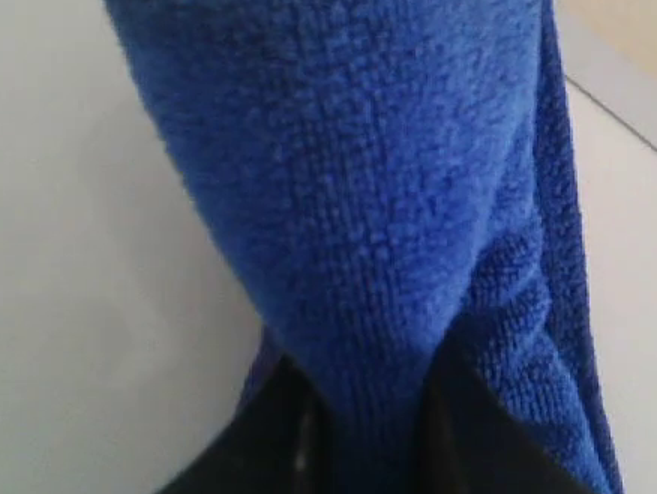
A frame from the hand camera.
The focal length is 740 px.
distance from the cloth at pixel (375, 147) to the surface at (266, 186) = 1.3 cm.
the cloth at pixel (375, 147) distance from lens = 8.0 cm.
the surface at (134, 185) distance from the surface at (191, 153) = 6.5 cm.
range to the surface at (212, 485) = 7.0 cm.
